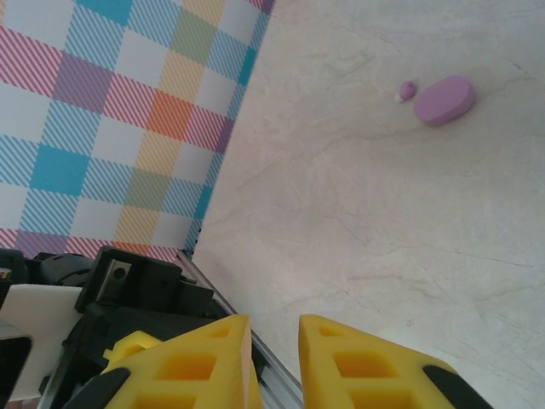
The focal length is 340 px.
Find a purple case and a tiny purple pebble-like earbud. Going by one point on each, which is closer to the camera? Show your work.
Purple case: at (449, 98), depth ≈ 35.2 cm
Tiny purple pebble-like earbud: at (407, 89), depth ≈ 40.7 cm
Compare the depths: 35.2 < 40.7
Answer: purple case
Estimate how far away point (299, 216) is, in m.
0.531
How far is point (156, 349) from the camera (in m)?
0.071
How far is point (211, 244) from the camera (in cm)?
72.7
